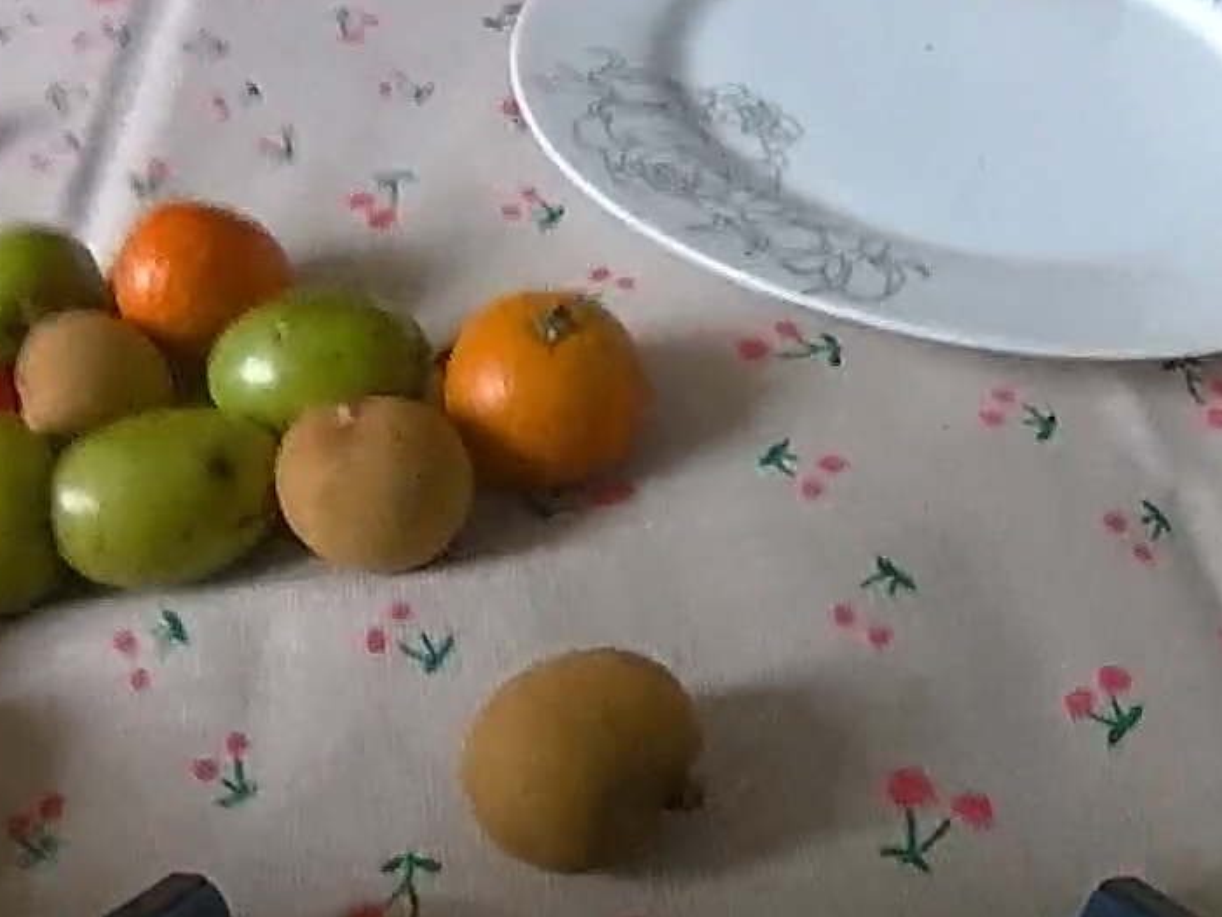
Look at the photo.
If the white plate located at [985, 108] were slid to the brown fruit located at [579, 753], which way would it move in the image, down or up? -> Down
Does the brown fruit located at [579, 753] span more than 0.02 m in width? Reply YES or NO. -> YES
Relative to the brown fruit located at [579, 753], tell me if the white plate located at [985, 108] is right or left in the image. -> Right
Versus the white plate located at [985, 108], is the brown fruit located at [579, 753] closer or farther in camera depth? -> Closer
